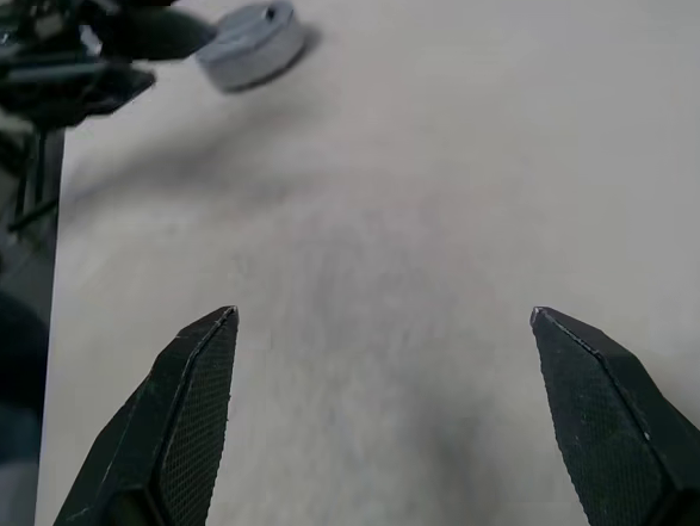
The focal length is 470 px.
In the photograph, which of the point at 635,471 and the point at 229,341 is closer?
the point at 635,471

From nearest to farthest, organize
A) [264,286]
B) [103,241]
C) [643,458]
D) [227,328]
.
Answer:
[643,458] < [227,328] < [264,286] < [103,241]

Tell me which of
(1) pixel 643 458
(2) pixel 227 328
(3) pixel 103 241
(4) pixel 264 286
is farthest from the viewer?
(3) pixel 103 241

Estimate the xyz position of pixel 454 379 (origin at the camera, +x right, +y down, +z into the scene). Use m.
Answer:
(0.036, 0.039, 0.160)

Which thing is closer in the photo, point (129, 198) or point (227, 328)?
point (227, 328)

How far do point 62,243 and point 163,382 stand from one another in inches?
11.97

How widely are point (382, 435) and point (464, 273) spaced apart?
6.9 centimetres

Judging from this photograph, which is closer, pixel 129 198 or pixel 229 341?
pixel 229 341

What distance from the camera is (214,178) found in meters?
0.30

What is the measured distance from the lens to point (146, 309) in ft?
0.79

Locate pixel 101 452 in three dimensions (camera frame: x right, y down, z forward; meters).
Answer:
(-0.034, 0.026, 0.064)

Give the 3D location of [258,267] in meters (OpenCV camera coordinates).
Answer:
(-0.044, 0.002, 0.230)

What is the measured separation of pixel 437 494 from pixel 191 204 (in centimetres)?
22.6

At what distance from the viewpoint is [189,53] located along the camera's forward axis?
24.8cm

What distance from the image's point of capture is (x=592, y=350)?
0.08 metres

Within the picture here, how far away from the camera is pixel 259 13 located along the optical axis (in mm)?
361

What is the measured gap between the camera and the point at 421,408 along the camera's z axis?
6.23 inches

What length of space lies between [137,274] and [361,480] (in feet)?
0.59

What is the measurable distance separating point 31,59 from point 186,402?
21.4 centimetres

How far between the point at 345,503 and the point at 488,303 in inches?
3.31

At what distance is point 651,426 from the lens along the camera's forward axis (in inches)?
2.66

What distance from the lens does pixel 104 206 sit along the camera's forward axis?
1.101 ft

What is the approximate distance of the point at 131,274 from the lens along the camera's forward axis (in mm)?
265
